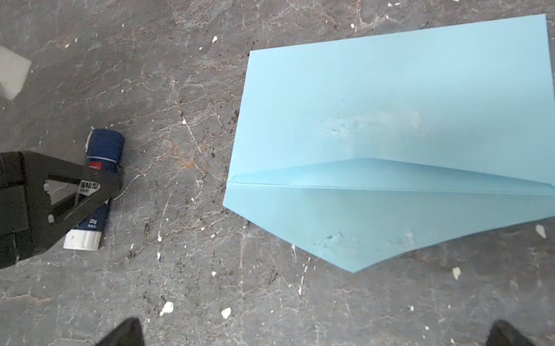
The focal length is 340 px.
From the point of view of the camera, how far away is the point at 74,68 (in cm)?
40.8

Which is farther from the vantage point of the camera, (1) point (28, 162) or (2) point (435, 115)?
(1) point (28, 162)

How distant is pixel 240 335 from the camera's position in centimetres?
24.9

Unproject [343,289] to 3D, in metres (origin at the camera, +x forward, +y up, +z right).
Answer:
(0.223, -0.069, 0.043)

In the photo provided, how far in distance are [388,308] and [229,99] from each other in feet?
0.639

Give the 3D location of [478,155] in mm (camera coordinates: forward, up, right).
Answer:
(197, 10, 123)

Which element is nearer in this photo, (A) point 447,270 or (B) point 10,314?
(A) point 447,270

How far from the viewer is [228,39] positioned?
0.313 meters

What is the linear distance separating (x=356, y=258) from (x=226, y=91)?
178mm

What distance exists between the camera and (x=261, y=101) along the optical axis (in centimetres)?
27.8

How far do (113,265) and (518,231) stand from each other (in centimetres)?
30.3

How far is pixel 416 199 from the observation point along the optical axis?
205 mm

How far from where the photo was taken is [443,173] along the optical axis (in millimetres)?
204

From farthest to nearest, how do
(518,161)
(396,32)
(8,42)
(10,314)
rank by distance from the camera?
(8,42) → (10,314) → (396,32) → (518,161)

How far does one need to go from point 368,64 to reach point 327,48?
1.48 inches

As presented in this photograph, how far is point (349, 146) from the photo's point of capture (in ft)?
0.772

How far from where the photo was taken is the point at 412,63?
8.98 inches

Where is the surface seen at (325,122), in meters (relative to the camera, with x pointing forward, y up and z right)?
(0.249, 0.035, 0.036)

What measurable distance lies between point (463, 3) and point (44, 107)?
17.18 inches

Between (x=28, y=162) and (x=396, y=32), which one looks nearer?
(x=396, y=32)

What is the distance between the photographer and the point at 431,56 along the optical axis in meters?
0.223

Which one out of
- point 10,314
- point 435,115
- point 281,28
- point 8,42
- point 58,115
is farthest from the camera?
point 8,42

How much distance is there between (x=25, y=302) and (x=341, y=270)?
0.300 metres
